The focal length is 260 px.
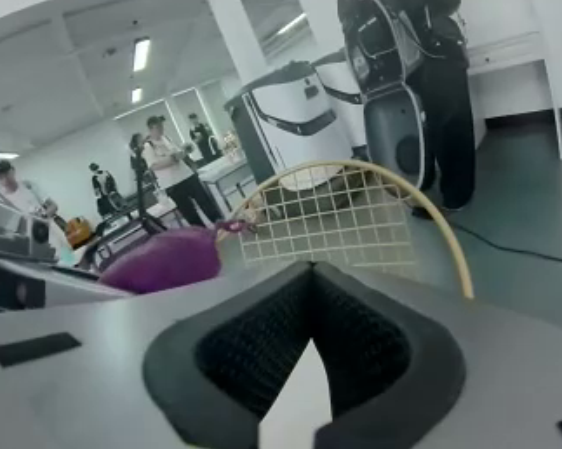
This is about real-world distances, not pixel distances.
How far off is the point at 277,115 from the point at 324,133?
36.4 centimetres

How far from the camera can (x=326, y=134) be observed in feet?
5.798

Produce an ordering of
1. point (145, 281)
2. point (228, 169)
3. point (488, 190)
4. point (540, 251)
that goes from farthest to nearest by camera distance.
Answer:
point (228, 169), point (488, 190), point (540, 251), point (145, 281)

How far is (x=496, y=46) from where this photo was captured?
89.5cm

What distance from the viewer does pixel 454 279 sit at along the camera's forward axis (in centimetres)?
98.8

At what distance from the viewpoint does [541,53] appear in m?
0.744

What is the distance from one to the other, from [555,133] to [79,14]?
4.574 metres

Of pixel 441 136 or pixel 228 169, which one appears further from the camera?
pixel 228 169

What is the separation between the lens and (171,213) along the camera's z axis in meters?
2.199

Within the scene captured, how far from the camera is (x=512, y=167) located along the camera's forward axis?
4.019 feet

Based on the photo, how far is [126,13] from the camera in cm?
232.9

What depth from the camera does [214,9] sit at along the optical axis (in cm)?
202.3

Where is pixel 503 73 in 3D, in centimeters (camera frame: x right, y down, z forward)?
(168.2, -100.2, 132.4)

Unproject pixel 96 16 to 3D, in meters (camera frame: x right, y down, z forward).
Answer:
(-2.277, -2.167, 2.113)

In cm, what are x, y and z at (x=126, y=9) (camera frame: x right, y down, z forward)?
(-201.2, -238.9, 226.0)

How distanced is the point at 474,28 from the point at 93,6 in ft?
12.291

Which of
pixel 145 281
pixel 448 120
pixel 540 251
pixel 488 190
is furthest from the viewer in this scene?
pixel 488 190

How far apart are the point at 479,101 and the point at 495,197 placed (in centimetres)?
107.9

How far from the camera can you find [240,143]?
2.037 metres

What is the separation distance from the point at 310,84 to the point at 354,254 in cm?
119.8

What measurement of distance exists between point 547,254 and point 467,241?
0.359 metres

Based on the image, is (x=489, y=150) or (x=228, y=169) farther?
(x=228, y=169)
